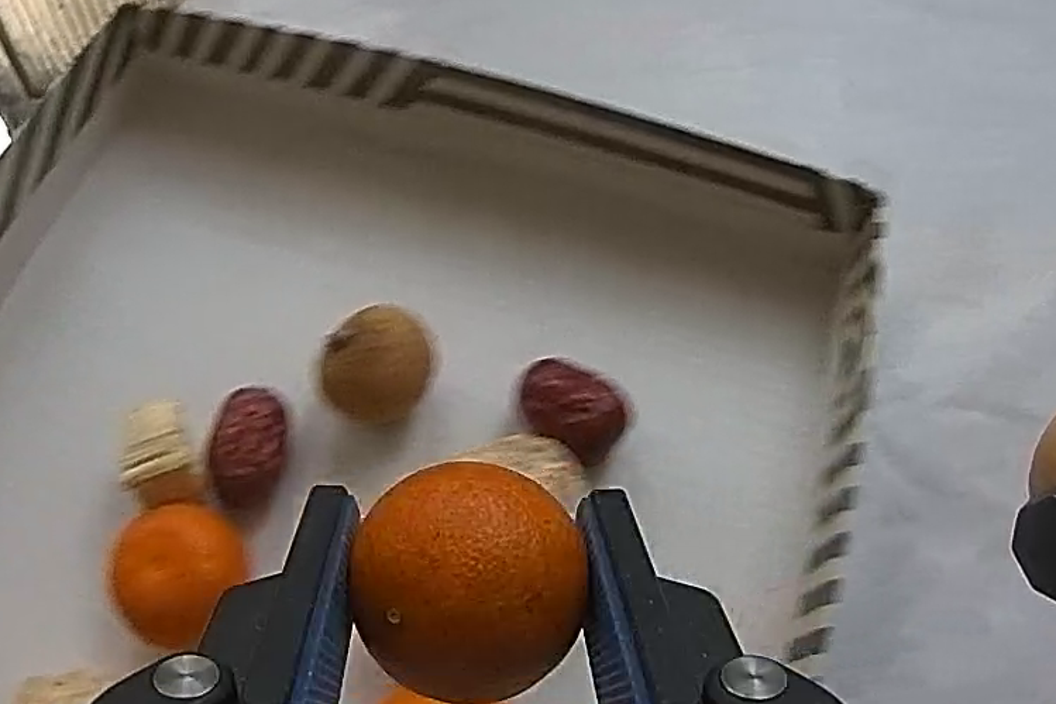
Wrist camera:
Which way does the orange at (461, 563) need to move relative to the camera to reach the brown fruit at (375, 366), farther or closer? farther
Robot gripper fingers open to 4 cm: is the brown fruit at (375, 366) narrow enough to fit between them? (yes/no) yes
